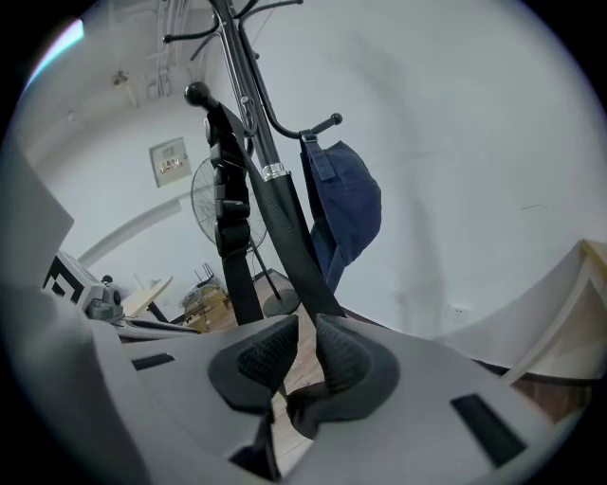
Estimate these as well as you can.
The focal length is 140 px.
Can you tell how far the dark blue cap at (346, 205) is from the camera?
approx. 7.4 inches
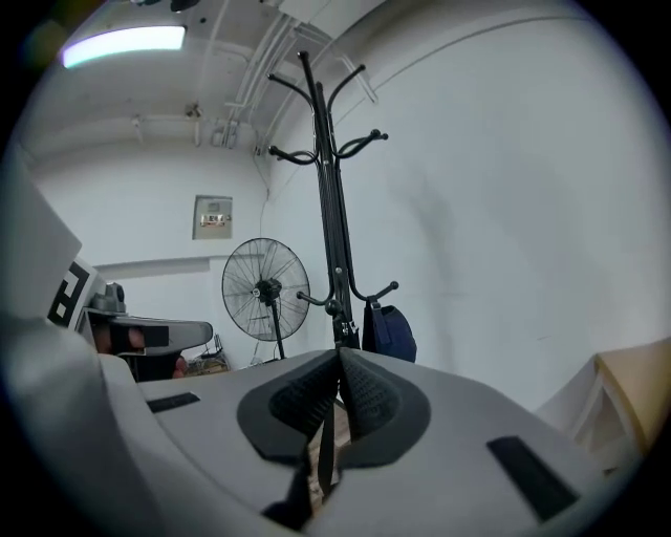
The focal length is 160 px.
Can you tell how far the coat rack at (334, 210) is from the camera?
approx. 13.3 inches
